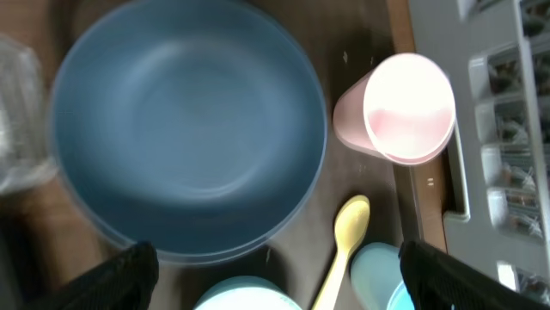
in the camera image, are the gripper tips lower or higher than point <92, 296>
higher
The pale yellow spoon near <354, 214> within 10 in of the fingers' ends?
yes
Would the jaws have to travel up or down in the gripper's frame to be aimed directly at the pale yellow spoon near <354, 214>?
down
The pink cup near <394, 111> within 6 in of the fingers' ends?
no
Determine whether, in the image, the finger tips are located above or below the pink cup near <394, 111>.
below
